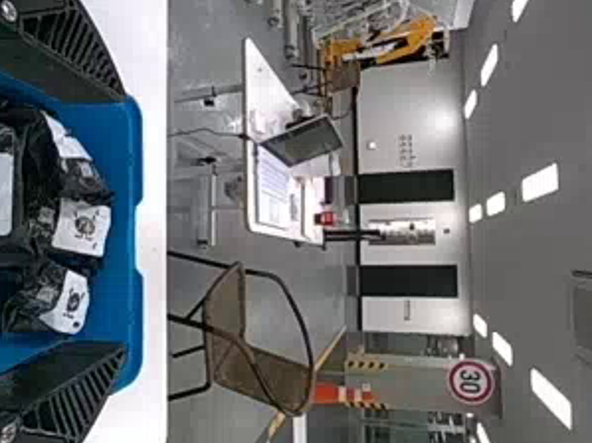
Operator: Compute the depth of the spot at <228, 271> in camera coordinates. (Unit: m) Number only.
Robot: 1.77
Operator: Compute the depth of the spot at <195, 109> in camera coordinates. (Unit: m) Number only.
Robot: 2.49
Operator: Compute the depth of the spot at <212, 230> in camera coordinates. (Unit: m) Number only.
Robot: 2.48
